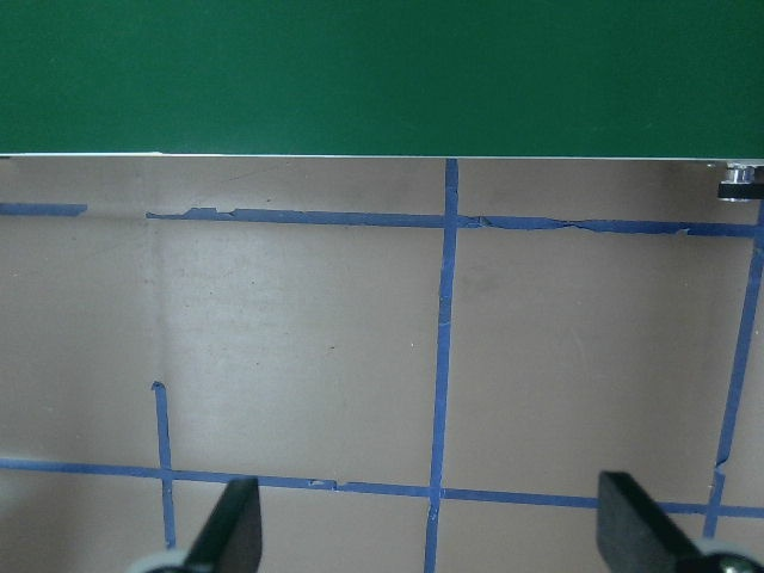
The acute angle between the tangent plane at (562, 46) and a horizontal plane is 3 deg.
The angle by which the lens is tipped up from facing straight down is 13 deg.
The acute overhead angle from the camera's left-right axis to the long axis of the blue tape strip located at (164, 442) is 90 deg.
